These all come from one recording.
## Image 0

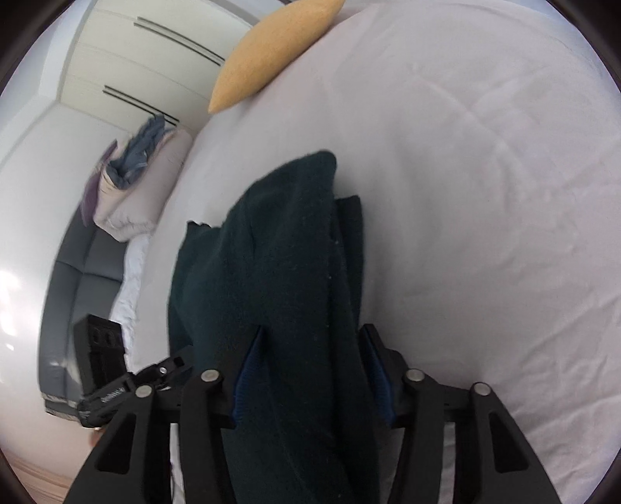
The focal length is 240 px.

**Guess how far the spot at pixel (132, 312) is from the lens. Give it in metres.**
0.877m

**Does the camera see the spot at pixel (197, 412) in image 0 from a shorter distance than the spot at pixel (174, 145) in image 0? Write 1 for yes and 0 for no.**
1

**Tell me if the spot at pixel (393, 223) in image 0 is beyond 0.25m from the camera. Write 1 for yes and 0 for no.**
0

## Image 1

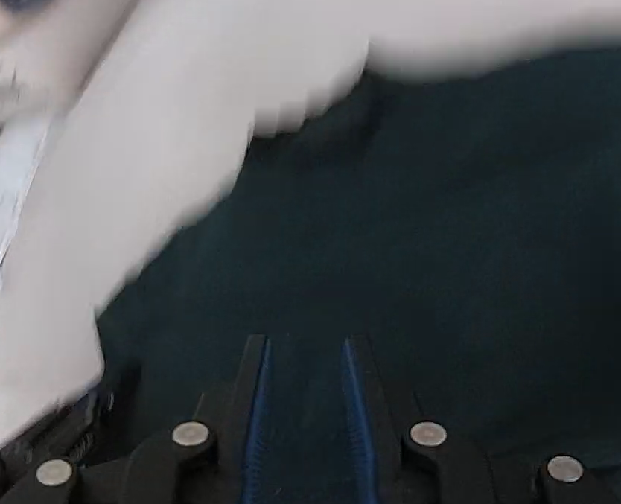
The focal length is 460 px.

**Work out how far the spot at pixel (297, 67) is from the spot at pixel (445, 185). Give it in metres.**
0.205m

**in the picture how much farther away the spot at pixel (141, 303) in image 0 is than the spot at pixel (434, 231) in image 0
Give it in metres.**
0.675m

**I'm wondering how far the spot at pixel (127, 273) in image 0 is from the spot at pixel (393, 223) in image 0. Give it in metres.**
1.432m

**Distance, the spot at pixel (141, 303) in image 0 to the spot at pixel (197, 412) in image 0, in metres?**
0.988m

